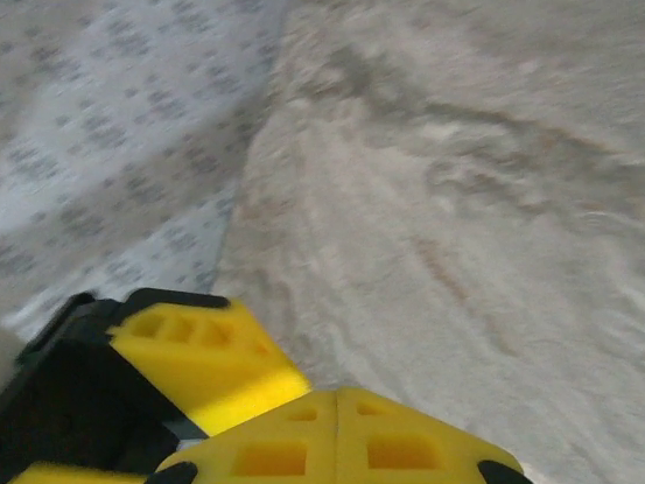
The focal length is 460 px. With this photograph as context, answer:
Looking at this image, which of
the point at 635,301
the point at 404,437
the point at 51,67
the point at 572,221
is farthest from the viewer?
the point at 51,67

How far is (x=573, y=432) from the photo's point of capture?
0.882ft

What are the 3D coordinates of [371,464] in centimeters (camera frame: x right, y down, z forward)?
(0.7, 3.4, 6.9)

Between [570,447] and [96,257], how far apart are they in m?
0.558

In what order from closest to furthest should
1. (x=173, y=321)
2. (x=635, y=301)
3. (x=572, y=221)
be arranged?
(x=173, y=321) < (x=635, y=301) < (x=572, y=221)

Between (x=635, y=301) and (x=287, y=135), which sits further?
(x=287, y=135)

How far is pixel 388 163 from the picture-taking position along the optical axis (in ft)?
1.358

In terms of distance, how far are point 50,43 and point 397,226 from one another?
434 millimetres

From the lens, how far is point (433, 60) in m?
0.393

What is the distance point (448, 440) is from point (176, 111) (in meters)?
0.612

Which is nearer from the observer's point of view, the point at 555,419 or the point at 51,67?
the point at 555,419

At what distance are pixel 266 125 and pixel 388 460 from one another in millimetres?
550

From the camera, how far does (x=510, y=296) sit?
0.311 meters

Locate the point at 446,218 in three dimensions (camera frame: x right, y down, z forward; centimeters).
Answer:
(9.8, -1.9, 35.9)

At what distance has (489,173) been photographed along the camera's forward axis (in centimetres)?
33.7

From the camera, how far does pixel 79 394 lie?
0.152 metres

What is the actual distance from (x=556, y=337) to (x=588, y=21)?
210 mm

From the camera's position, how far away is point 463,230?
34.6 cm

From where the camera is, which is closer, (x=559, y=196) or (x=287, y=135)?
(x=559, y=196)

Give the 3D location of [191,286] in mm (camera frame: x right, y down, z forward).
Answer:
(-196, 66, 688)

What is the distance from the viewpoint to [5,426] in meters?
0.130

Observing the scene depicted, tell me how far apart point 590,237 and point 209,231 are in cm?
52.4

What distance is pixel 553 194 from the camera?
299 mm
